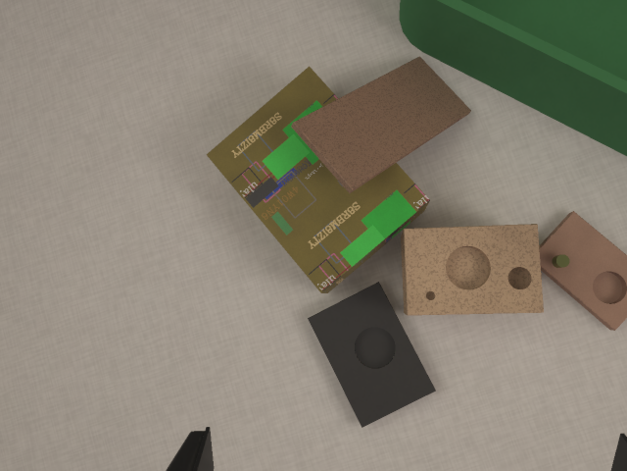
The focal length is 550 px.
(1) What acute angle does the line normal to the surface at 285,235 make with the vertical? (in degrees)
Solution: Approximately 0 deg
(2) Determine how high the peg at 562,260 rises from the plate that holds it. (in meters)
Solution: Approximately 0.009m
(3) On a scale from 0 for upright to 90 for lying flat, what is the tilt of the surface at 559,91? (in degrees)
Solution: Approximately 0 deg
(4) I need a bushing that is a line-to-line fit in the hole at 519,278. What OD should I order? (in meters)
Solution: Approximately 0.014m
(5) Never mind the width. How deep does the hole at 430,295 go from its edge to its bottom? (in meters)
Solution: Approximately 0.005m
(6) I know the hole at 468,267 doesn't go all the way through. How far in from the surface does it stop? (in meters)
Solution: Approximately 0.008m
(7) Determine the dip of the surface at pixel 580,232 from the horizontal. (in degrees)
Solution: Approximately 0 deg
